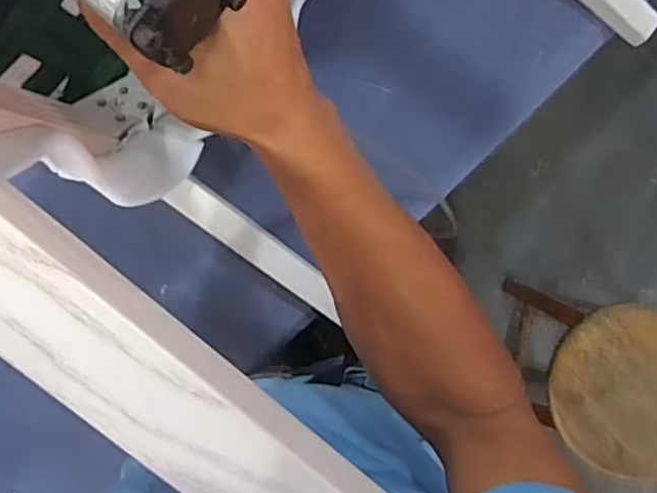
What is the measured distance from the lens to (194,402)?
0.699ft

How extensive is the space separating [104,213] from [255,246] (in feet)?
0.653

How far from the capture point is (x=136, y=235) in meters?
0.727

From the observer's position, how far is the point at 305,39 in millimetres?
696

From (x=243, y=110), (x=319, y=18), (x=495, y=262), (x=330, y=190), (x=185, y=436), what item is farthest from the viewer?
(x=495, y=262)

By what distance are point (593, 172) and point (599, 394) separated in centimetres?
64.2

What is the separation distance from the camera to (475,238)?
1.419 m

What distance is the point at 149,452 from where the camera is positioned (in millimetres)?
214

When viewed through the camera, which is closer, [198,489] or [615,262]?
[198,489]

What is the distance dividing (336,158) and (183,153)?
32.9 cm

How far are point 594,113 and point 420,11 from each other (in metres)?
0.871

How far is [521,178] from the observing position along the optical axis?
1.416 metres

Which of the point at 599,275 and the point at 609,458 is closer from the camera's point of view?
the point at 609,458

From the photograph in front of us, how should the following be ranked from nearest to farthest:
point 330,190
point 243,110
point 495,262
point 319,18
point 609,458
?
point 243,110 < point 330,190 < point 319,18 < point 609,458 < point 495,262

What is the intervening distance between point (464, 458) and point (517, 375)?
0.058 m

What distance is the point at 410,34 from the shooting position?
70.9 centimetres

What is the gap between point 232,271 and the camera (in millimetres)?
724

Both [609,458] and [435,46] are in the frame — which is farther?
[609,458]

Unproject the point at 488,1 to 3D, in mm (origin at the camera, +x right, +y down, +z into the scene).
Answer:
(182, -279, 702)

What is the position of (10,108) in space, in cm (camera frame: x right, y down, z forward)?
(-22.9, -10.0, 45.1)

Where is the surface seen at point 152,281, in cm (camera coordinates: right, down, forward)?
(-20.3, 4.0, 72.7)

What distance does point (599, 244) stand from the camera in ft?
4.776

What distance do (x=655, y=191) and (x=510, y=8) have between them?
910mm
